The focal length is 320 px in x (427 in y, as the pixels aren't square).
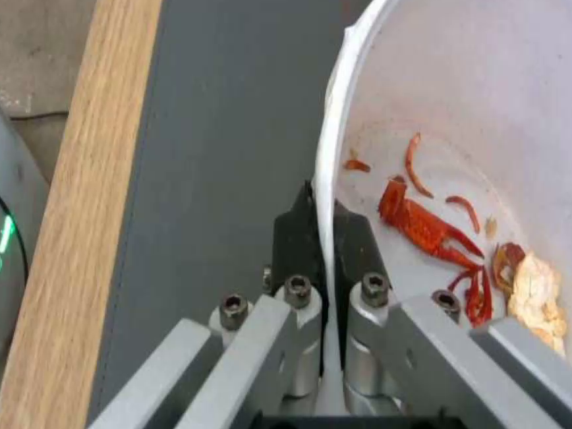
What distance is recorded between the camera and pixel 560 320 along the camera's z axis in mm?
196

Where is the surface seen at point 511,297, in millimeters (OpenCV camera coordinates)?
(145, 40, 204)

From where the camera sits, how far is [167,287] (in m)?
0.164

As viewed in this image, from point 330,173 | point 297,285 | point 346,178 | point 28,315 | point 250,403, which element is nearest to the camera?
point 250,403

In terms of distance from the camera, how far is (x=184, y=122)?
0.190 metres

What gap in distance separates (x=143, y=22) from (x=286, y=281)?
0.576 ft

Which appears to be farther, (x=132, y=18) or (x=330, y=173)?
(x=132, y=18)

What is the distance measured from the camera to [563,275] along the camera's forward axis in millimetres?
199

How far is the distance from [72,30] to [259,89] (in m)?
0.972

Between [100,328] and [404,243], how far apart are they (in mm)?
171

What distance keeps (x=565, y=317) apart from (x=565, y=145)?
0.264ft

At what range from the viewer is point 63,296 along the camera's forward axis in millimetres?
151

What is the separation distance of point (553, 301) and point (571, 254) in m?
0.024

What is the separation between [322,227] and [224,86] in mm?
123

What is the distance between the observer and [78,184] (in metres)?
0.165

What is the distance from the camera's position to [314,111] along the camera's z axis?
0.216 m

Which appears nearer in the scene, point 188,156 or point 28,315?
point 28,315

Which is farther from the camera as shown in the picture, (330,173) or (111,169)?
(111,169)

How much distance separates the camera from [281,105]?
0.211m

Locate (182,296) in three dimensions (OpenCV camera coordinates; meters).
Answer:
(-0.053, 0.032, 0.165)

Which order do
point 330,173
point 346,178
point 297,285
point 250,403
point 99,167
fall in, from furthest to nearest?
point 346,178 > point 99,167 > point 330,173 > point 297,285 > point 250,403

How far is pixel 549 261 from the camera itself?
204 mm

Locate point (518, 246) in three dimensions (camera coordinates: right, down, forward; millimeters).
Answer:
(157, 16, 212)
